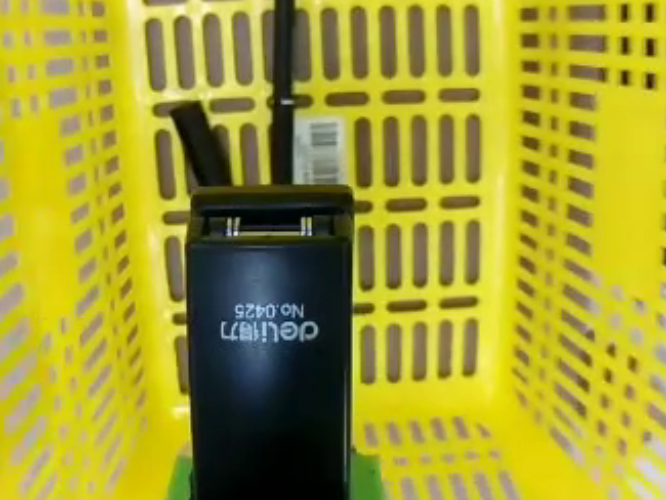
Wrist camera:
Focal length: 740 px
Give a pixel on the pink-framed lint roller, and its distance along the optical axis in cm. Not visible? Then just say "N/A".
N/A
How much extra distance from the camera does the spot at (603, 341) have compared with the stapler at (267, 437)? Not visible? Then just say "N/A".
Looks like 16.8 cm.
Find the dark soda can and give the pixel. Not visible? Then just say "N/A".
N/A
